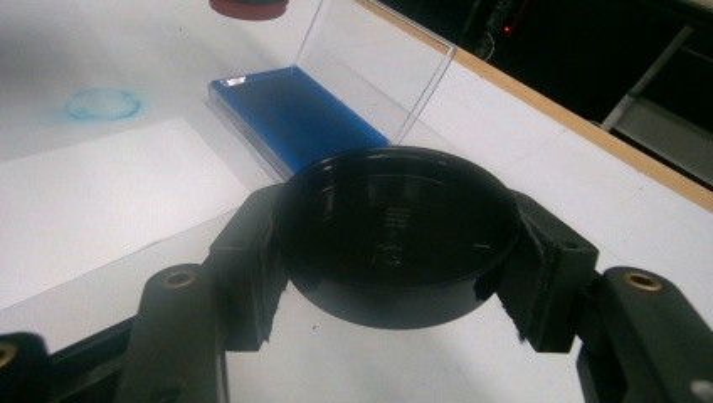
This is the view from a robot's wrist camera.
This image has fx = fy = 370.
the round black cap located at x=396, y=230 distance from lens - 11 cm
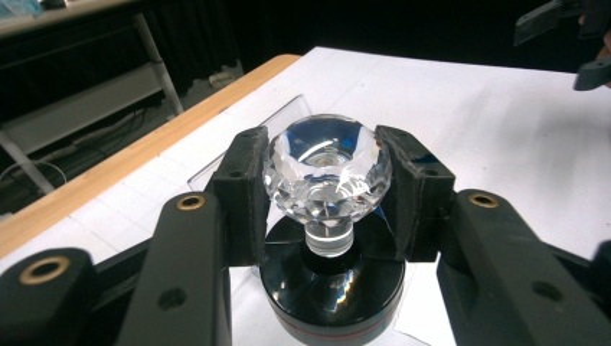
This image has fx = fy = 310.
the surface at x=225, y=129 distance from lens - 44 cm
